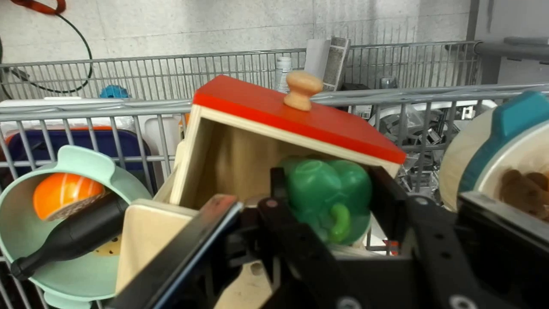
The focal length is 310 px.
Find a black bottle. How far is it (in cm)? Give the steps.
Position in the image: (81, 234)
Endpoints: (60, 223), (81, 256)
Apparent size = √((81 - 60)² + (256 - 223)²) = 39 px
Actual size ≈ 3.0 cm
Depth = focal length · actual size / apparent size = 310 · 3.0 / 39 = 23.8 cm
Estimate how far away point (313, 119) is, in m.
0.175
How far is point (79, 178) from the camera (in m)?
0.238
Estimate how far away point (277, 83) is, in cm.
78.2
